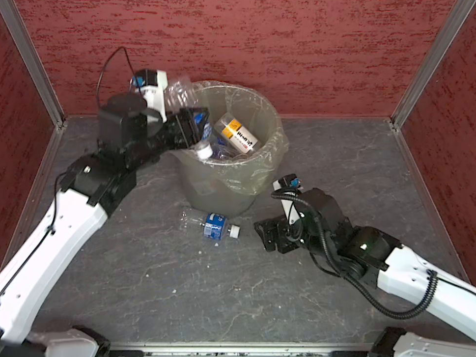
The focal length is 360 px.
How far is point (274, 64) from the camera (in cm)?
108.9
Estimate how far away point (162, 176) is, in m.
1.09
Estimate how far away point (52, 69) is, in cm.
112.8
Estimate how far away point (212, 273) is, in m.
0.90
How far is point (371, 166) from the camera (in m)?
1.11
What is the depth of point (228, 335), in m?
0.81
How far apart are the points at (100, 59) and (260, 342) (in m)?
0.89
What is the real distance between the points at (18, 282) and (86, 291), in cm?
49.8
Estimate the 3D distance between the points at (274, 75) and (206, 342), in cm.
77.4
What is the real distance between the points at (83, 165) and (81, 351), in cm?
34.6
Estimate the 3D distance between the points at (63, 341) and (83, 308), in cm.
29.6
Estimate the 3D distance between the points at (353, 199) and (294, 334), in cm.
42.5
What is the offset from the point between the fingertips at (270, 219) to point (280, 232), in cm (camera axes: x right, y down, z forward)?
0.0, 0.4, -11.0
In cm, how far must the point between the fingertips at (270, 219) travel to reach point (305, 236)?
14.5
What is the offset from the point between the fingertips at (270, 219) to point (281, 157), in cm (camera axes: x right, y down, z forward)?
3.3, -13.8, 4.5
